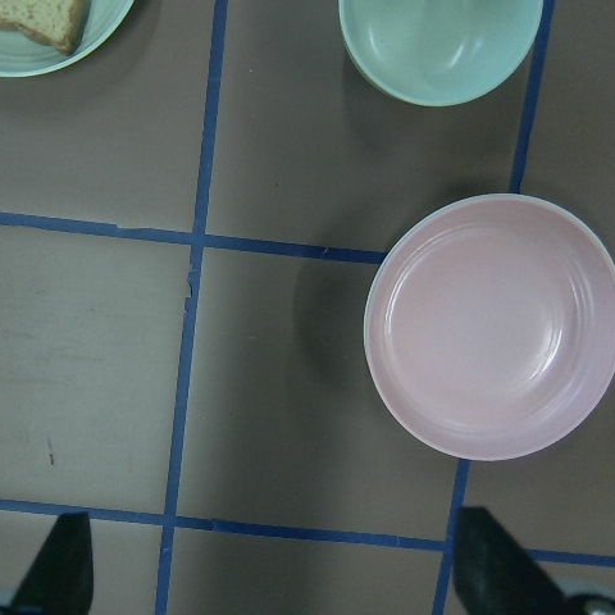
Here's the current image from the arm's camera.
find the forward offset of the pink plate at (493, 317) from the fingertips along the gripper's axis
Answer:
around 32.3cm
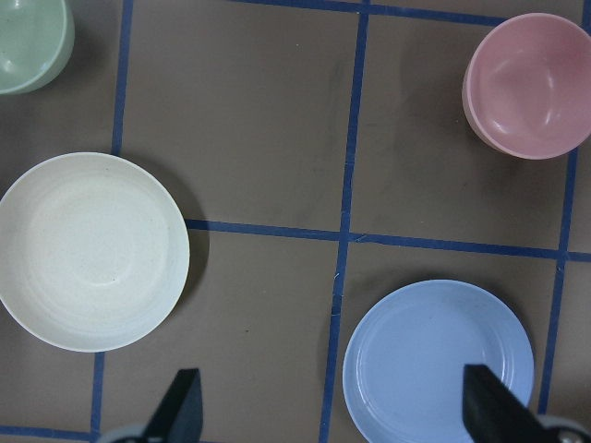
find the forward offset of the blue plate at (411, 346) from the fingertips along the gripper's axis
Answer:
around 29.6cm
